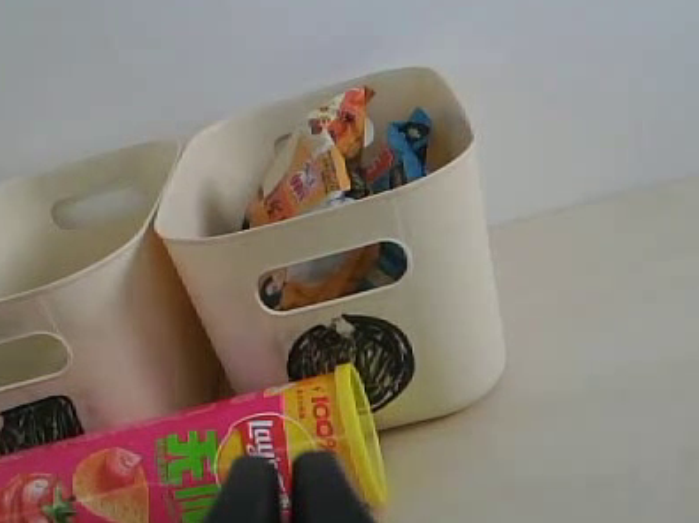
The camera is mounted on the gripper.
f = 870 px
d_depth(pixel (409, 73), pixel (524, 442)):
6.0 in
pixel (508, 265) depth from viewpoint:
24.5 in
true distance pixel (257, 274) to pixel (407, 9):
10.5 in
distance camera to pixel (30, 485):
16.5 in
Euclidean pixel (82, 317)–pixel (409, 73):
11.4 in
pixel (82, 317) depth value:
17.3 in
